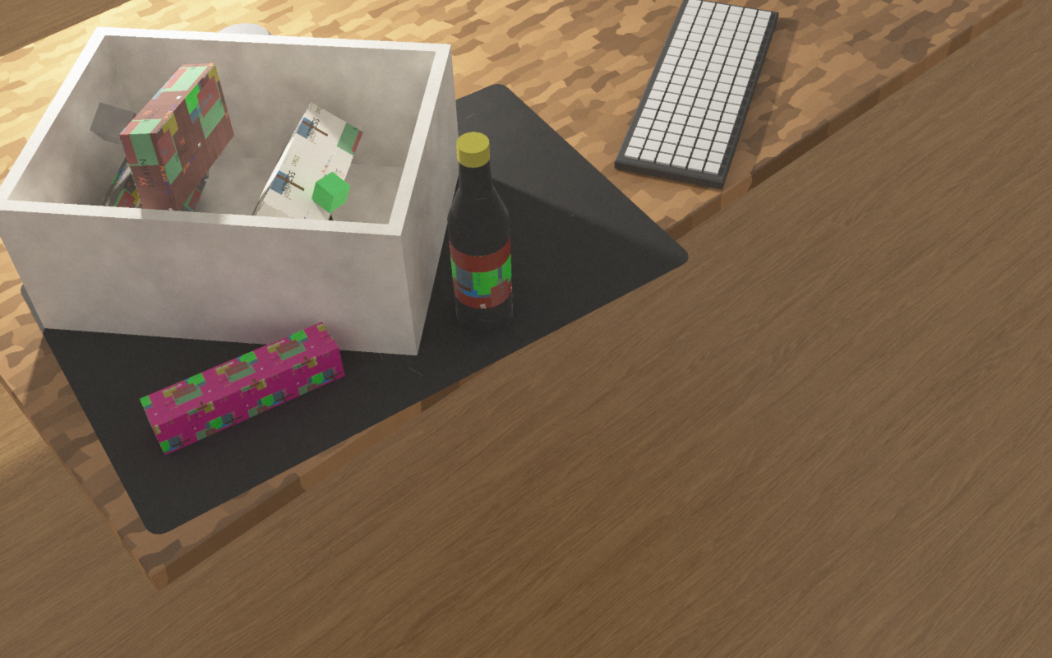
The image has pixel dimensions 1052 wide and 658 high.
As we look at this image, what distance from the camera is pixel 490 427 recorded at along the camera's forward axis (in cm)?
219.9

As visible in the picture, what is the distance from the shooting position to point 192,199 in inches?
52.97

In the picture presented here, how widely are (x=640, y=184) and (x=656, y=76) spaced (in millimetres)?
192

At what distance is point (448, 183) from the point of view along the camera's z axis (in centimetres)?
134.2

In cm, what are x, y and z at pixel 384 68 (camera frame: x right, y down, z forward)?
(-15.6, -28.6, 131.2)

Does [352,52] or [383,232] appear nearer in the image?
[383,232]

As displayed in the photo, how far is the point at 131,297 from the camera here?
3.958ft

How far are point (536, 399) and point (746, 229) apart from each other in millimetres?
636

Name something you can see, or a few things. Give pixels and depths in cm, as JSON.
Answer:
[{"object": "block", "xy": [111, 122], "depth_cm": 125.1}, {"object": "cube", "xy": [330, 192], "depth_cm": 119.0}]

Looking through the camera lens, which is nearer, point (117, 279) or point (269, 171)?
point (117, 279)

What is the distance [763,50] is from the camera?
60.53 inches

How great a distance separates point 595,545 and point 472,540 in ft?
0.687

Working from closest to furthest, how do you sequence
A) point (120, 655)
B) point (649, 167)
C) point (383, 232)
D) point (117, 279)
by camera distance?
point (383, 232)
point (117, 279)
point (649, 167)
point (120, 655)

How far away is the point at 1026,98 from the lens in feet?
9.214

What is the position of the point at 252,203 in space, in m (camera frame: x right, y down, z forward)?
(-0.316, -0.145, 1.379)

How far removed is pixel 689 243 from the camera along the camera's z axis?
8.235 feet

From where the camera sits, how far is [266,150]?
55.93 inches

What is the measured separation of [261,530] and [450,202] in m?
0.928
